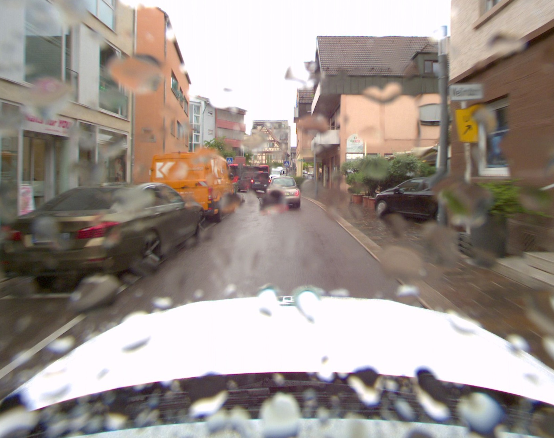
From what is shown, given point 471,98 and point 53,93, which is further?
point 53,93

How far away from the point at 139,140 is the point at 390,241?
1525 cm

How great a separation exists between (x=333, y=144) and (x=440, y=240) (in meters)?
18.2

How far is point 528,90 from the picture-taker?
4.85m

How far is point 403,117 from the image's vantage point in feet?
73.8

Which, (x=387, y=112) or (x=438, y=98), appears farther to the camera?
(x=387, y=112)

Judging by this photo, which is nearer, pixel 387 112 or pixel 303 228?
pixel 303 228

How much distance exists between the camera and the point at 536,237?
4.88 metres

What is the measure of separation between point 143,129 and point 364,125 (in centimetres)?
1451

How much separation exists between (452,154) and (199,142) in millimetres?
48487

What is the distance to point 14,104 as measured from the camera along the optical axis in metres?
7.89

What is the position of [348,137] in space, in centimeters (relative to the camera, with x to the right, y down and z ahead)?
(436, -490, 1949)

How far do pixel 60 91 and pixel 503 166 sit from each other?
11.3m

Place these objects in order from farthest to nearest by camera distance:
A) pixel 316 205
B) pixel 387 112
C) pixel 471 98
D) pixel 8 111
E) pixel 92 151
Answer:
1. pixel 387 112
2. pixel 316 205
3. pixel 92 151
4. pixel 8 111
5. pixel 471 98

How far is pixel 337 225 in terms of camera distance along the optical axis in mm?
9889

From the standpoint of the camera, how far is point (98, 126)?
448 inches

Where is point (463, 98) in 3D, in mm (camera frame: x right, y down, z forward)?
(3439, -2176, 5727)

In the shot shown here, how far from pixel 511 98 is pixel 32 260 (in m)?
7.58

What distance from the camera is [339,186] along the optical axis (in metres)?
24.3

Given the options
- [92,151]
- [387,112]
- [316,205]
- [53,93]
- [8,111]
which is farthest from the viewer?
[387,112]

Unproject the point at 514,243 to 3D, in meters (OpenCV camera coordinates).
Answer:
(3.90, 0.37, 5.40)

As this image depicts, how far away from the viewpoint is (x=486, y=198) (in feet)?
16.6

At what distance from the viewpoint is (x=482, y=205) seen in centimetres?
510
